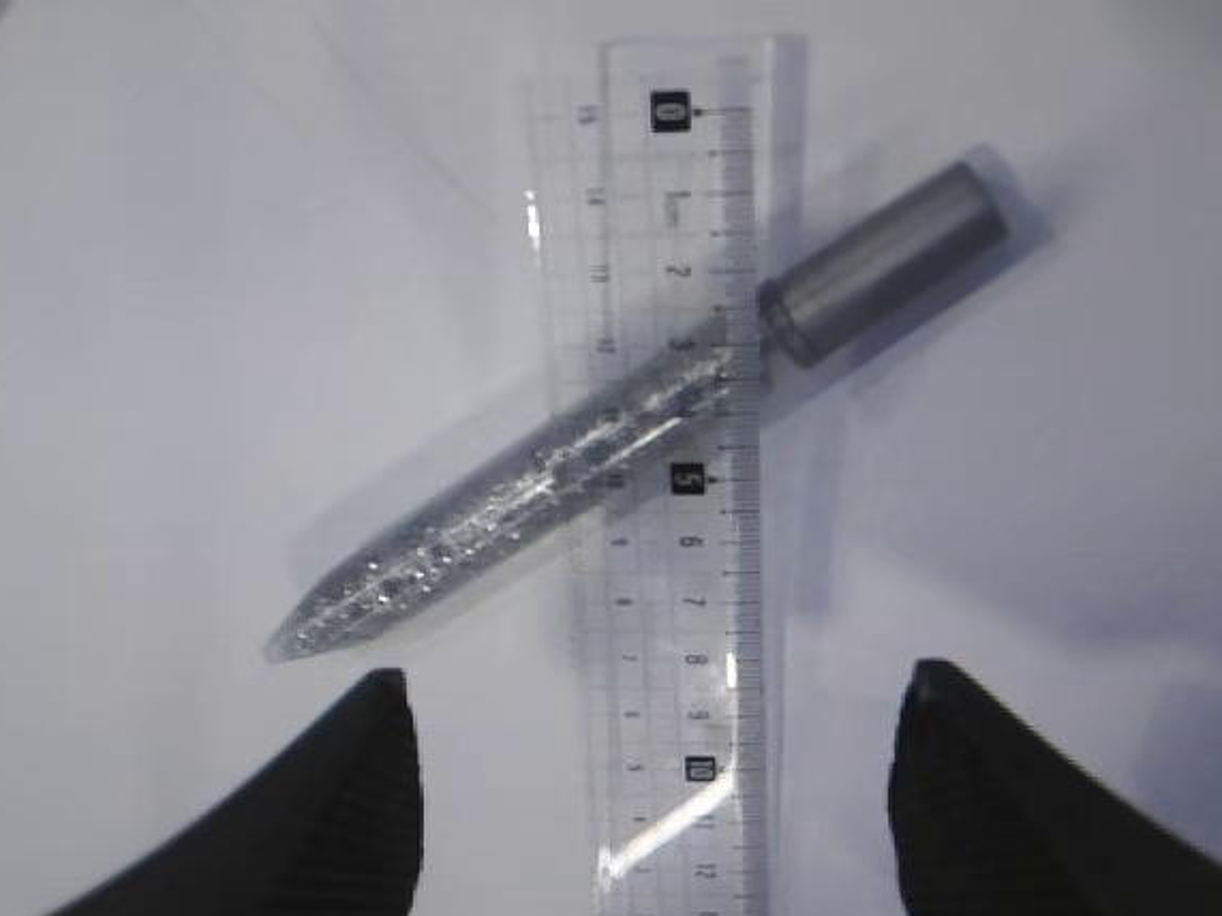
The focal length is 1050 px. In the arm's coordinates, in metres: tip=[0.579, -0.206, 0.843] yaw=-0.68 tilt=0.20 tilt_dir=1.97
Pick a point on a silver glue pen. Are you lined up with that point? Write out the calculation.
Silver glue pen: pixel (940, 225)
Spot straight below the gripper: (693, 558)
Offset right in the picture ≈ 0.032 m
Offset up in the picture ≈ 0.050 m
Picture right, in the arm's axes = (cos(yaw), sin(yaw)) = (cos(-0.68), sin(-0.68)) = (0.778, -0.629)
Picture up, in the arm's axes = (-sin(yaw), cos(yaw)) = (0.629, 0.778)
Move = offset right × picture right + offset up × picture up = 0.032 × (0.778, -0.629) + 0.050 × (0.629, 0.778) = (0.056, 0.019) m
Target = tip + move = (0.579, -0.206) + (0.056, 0.019) = (0.635, -0.187) m
Length of the move = √(0.056² + 0.019²) = 0.059 m
Lined up (within 0.02 m)? 0.059 ≥ 0.02, so no
